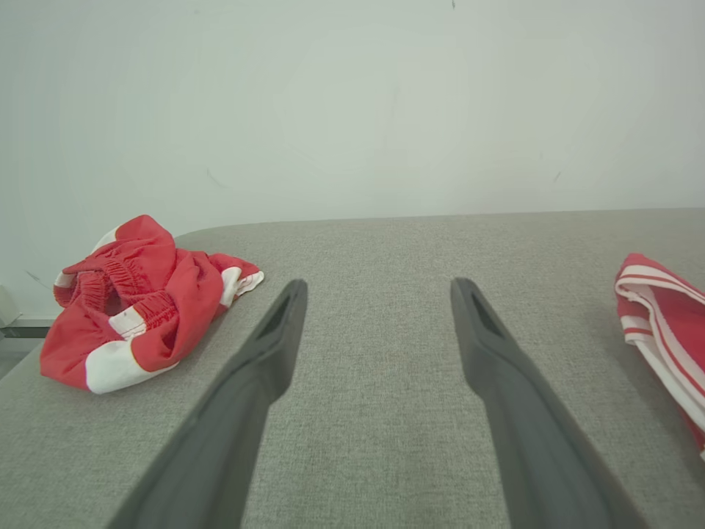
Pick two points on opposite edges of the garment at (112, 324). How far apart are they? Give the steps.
True span: about 14.6 cm
Edge pixels: (57, 380), (187, 250)
Span in the image = sqrt((187 - 57)^2 + (380 - 250)^2) = 184 px
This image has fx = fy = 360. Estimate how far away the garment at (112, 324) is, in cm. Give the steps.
Depth = focal length * true span / span in the image = 360 * 14.6 / 184 = 28.6 cm
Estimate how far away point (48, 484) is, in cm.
19.1
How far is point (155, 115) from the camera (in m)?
0.573
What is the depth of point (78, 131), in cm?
59.0
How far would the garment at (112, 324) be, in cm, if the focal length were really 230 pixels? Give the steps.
Depth = focal length * true span / span in the image = 230 * 14.6 / 184 = 18.2 cm
